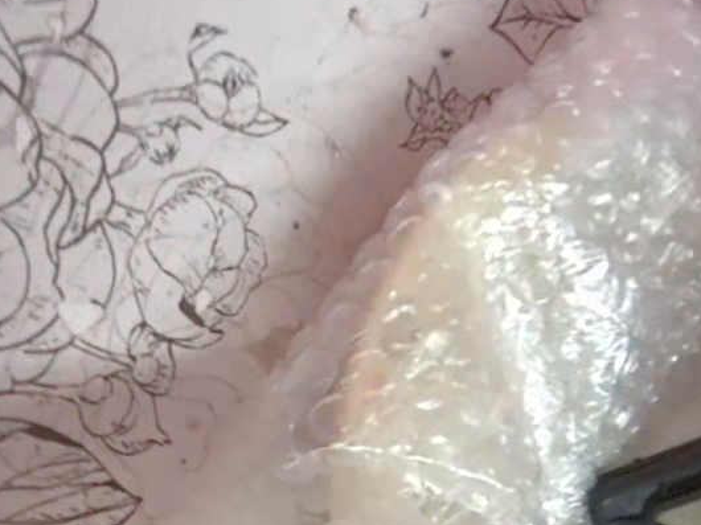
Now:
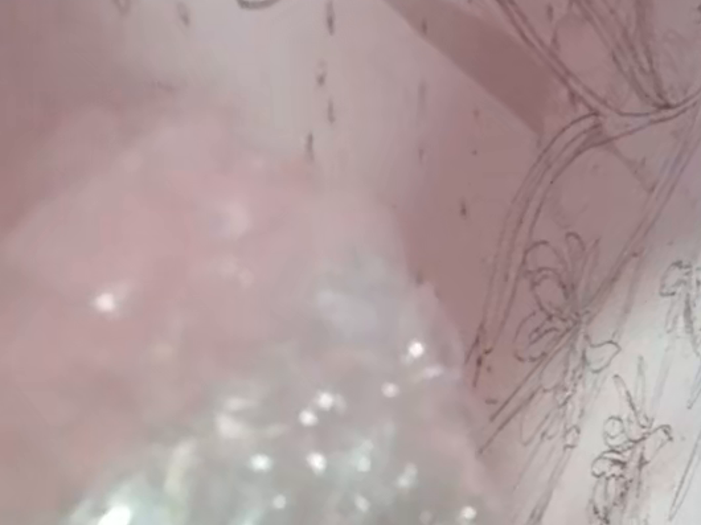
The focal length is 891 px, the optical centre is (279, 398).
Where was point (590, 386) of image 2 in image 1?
out of view
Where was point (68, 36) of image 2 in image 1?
out of view
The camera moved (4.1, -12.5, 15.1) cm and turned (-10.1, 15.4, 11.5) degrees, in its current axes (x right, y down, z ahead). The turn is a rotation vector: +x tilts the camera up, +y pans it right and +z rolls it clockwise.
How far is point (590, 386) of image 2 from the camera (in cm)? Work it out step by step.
Same point in image 1: out of view, so can't triangulate
Estimated depth ~ 18.6 cm
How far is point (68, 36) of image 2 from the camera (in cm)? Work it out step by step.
Same point in image 1: out of view, so can't triangulate
Estimated depth ~ 8.4 cm
